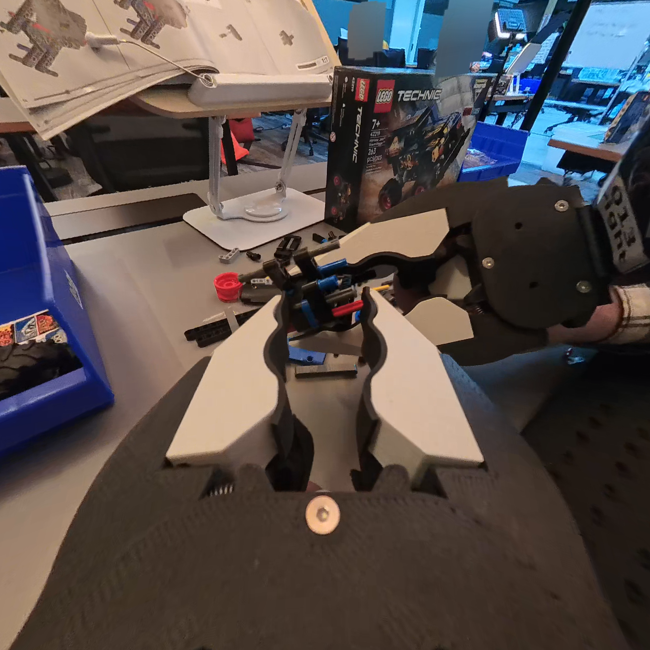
Measured in 3D, the distance from the spot at (45, 318) to the spot at (61, 14) is 262 millimetres.
The vector from the spot at (181, 321) to the spot at (159, 182) has a length of 1297 millimetres.
Depth-wise, of the spot at (562, 17) and the spot at (45, 318), the nearer is the spot at (45, 318).
Taking depth into account, the spot at (615, 10) and the spot at (465, 334) are 6104 millimetres apart.
